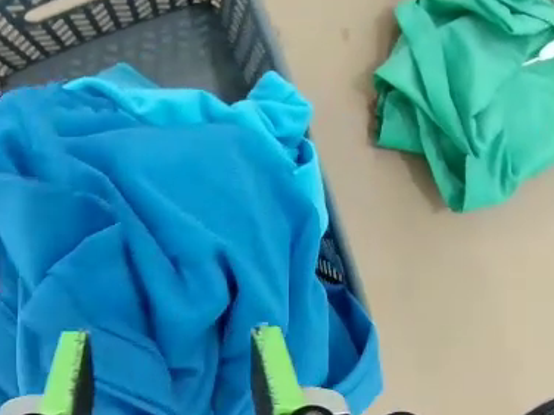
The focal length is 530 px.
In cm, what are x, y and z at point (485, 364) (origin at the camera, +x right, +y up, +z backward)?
(20.5, -14.7, -47.6)

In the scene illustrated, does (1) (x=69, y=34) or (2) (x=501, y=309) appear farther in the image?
(2) (x=501, y=309)

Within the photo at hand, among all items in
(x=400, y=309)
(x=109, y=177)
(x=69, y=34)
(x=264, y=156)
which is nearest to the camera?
(x=109, y=177)

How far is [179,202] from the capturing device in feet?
0.737

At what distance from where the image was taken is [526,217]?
47.6 centimetres

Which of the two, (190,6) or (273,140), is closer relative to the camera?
(273,140)

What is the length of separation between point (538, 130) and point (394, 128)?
0.125m

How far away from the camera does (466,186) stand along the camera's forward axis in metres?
0.413

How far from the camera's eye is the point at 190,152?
0.744ft

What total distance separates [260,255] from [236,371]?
5.7 cm

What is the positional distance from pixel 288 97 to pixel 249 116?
2.6 centimetres

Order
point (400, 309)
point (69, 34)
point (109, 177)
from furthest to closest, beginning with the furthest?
1. point (400, 309)
2. point (69, 34)
3. point (109, 177)

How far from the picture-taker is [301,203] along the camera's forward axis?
25.2 cm

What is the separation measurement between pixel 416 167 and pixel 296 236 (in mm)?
237

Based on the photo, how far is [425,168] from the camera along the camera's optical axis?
0.461m

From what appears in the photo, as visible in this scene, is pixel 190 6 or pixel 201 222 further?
pixel 190 6

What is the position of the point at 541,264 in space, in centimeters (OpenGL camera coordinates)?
(26.1, -5.3, -48.0)

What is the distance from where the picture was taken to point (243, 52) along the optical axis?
15.45 inches

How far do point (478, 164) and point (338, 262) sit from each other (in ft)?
0.521

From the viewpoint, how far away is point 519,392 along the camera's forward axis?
48.4cm

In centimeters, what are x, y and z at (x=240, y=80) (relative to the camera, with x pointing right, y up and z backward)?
(-2.8, 10.6, -43.5)

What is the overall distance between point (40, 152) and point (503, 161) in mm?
352

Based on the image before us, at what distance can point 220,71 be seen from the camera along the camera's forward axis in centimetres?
43.3
